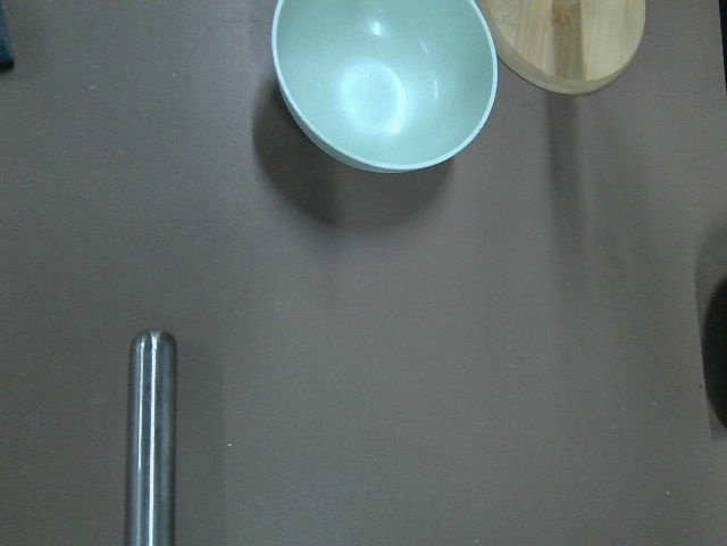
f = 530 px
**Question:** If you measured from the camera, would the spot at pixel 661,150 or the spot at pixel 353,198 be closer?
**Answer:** the spot at pixel 353,198

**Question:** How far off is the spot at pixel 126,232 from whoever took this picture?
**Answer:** ~30.1 cm

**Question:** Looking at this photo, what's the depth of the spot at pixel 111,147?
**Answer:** ~30.4 cm

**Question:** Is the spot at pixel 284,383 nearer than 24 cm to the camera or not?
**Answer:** no

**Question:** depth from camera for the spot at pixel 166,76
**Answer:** ~31.6 cm

